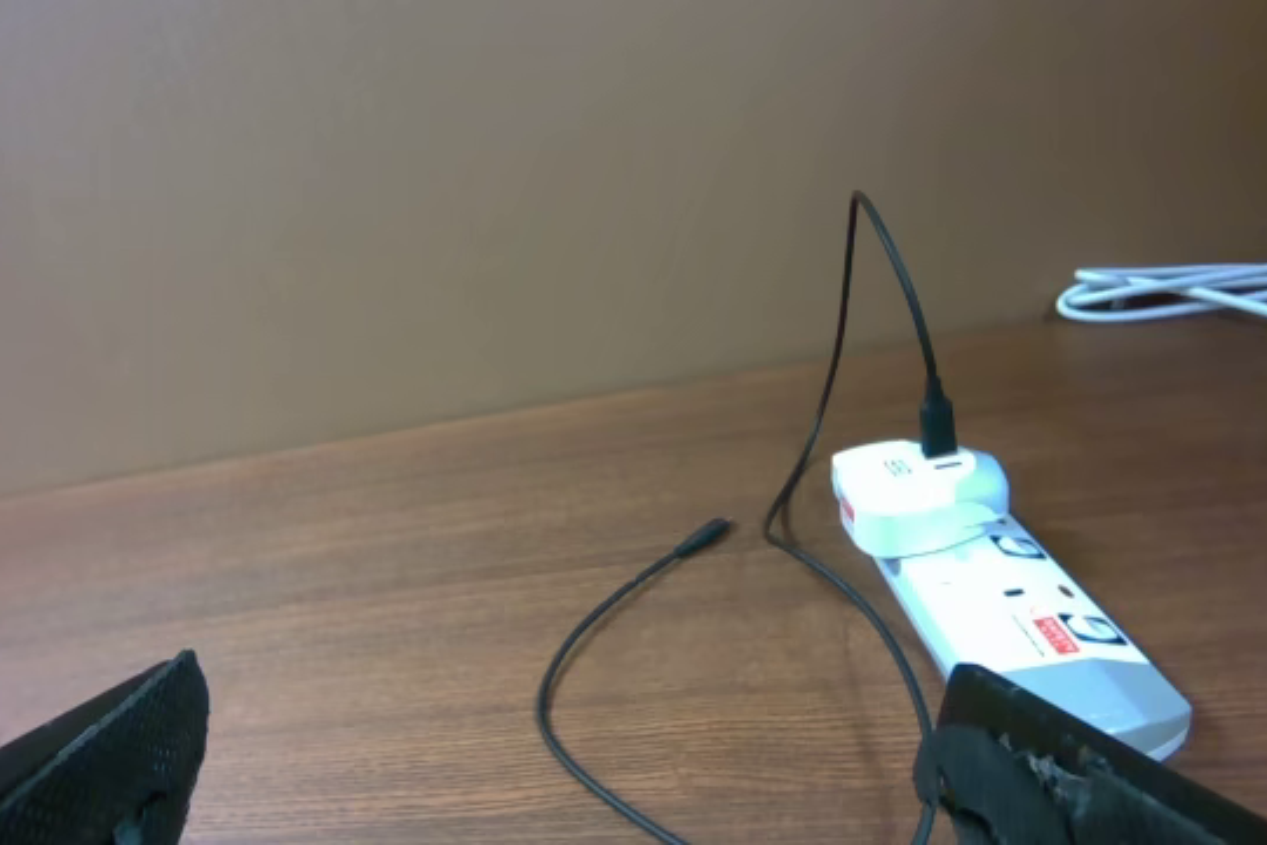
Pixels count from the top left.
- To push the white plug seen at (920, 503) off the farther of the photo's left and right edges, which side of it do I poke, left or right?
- right
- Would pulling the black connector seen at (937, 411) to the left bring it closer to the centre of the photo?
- yes
